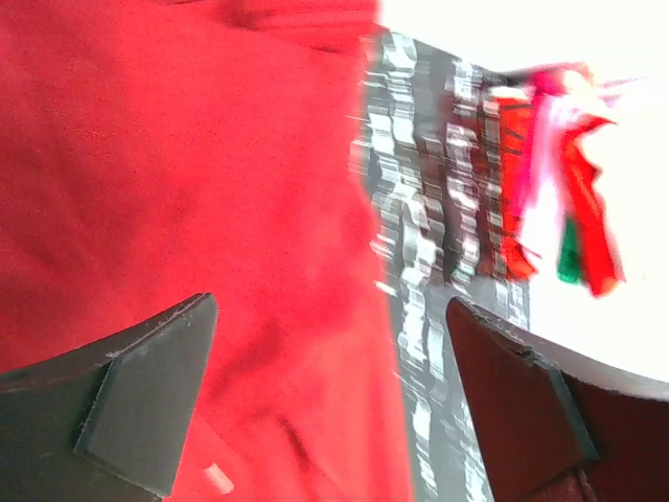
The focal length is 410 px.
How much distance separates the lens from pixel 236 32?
0.200 meters

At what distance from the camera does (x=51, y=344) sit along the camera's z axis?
142 mm

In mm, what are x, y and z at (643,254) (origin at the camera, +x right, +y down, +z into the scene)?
(348, 0, 456)

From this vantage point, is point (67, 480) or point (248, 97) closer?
point (67, 480)

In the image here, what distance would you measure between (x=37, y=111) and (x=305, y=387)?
0.608 feet

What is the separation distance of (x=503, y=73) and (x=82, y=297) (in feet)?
1.674

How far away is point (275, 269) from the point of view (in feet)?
0.720

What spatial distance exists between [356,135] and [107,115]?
16.1 centimetres

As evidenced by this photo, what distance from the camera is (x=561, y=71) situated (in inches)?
18.84

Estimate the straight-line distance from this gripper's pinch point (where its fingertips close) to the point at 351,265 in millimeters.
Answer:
125

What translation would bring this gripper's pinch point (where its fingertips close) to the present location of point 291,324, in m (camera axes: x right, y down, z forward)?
(-0.023, 0.020, 0.079)

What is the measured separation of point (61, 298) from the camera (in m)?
0.145

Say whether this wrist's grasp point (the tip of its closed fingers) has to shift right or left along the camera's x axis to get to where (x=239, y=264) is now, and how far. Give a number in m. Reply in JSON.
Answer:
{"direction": "left", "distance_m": 0.046}

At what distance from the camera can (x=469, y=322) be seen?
12.8 centimetres

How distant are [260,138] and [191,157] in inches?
1.72

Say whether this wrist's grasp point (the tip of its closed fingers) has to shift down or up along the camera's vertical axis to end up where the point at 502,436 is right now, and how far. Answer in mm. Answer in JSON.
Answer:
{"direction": "down", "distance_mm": 27}

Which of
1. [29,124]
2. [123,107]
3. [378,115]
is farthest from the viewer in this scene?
[378,115]

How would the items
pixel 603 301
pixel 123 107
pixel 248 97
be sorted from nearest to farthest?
1. pixel 123 107
2. pixel 248 97
3. pixel 603 301

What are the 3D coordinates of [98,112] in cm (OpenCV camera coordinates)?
(-9.0, -5.4, 15.3)

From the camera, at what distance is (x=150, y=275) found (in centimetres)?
16.5

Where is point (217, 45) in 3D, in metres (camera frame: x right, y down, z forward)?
(-0.056, -0.099, 0.192)

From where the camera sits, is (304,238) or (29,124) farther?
(304,238)

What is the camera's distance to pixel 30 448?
0.197 ft

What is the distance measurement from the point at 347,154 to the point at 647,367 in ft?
2.175

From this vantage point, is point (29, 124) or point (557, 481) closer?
point (557, 481)

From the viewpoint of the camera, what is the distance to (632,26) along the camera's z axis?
375 millimetres

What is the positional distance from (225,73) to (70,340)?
0.135m
